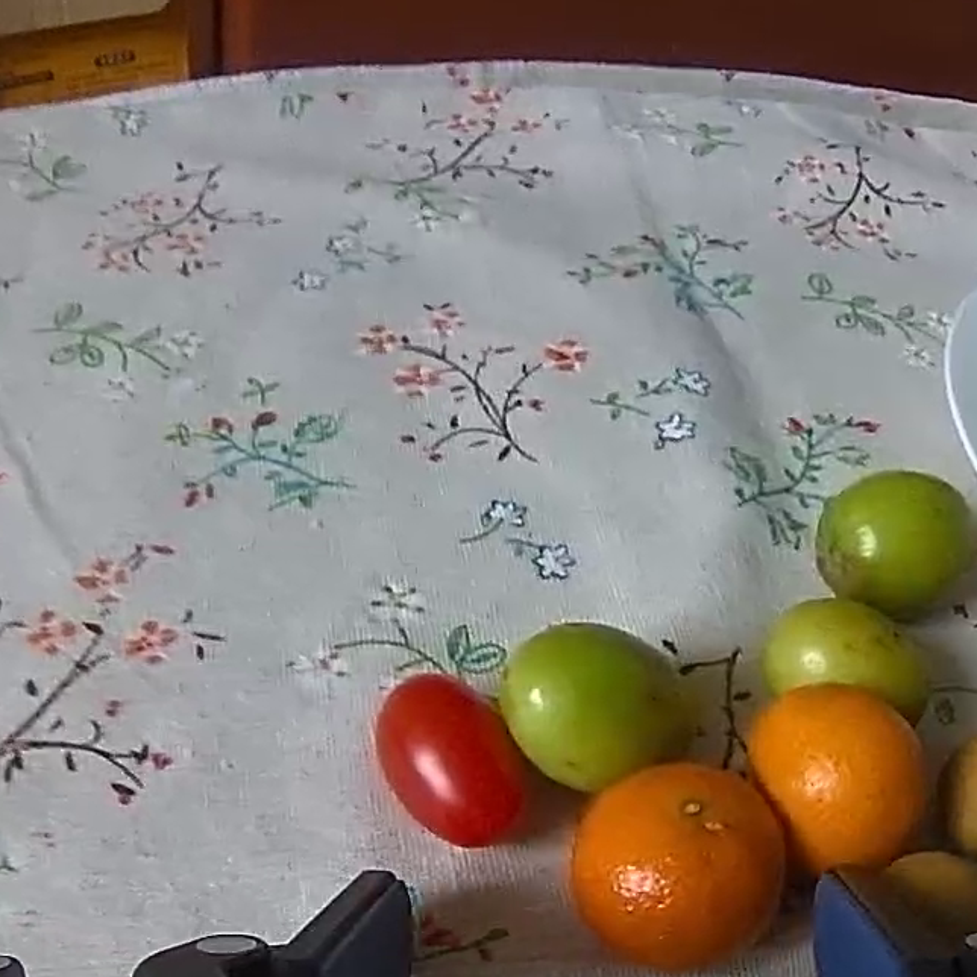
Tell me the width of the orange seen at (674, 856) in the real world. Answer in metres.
0.031 metres.
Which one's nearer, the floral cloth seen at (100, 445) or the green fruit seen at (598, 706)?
The green fruit.
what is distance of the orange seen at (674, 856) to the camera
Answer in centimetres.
15.9 centimetres.
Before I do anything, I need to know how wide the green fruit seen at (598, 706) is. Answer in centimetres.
2.8 centimetres.
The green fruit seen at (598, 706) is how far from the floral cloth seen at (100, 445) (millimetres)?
133 millimetres.
